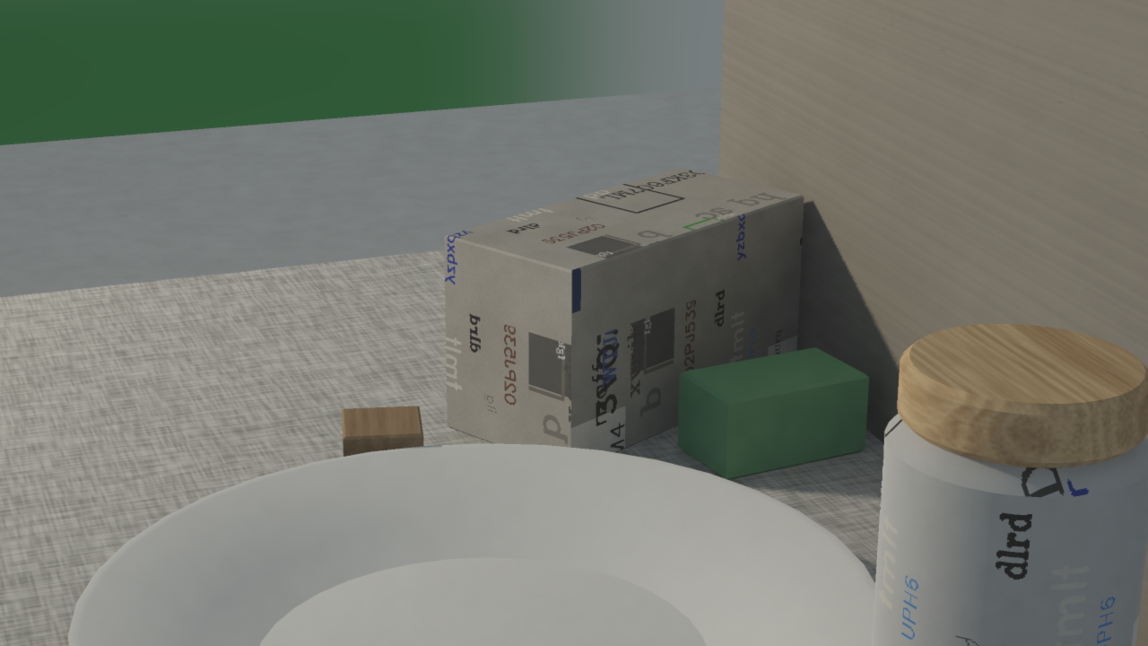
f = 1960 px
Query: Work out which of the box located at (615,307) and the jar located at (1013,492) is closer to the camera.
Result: jar
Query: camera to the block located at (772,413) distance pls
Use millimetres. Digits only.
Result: 684
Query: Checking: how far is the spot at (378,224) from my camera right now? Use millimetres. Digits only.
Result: 4233
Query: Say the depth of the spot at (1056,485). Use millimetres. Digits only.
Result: 425
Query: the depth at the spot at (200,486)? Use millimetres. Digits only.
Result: 678
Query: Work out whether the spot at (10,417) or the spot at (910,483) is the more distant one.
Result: spot at (10,417)
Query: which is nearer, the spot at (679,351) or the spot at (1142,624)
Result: spot at (1142,624)
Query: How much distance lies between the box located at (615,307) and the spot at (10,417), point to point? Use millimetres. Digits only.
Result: 236
